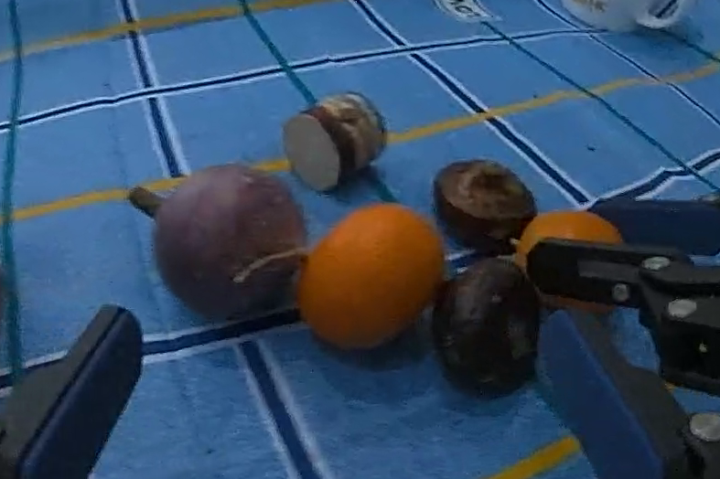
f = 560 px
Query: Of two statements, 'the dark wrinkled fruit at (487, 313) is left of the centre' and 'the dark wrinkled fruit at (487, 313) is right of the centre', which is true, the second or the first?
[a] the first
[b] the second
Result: [b] the second
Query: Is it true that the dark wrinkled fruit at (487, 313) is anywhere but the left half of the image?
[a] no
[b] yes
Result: [b] yes
